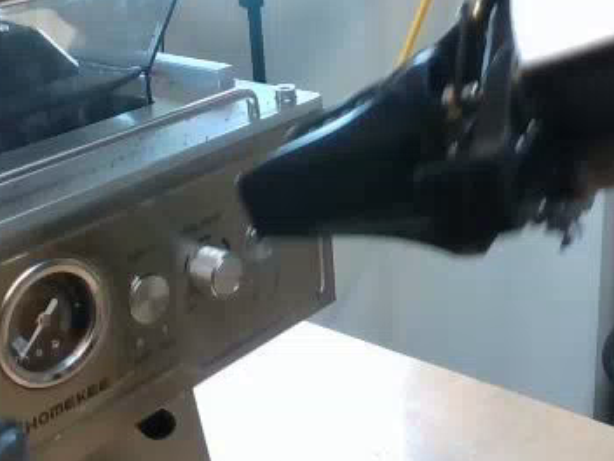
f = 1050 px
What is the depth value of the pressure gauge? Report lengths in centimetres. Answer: About 36.4 cm
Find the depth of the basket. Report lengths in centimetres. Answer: Not in this picture
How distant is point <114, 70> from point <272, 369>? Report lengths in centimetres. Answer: About 47.7 cm
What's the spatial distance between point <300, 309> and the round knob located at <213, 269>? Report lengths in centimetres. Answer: About 7.2 cm
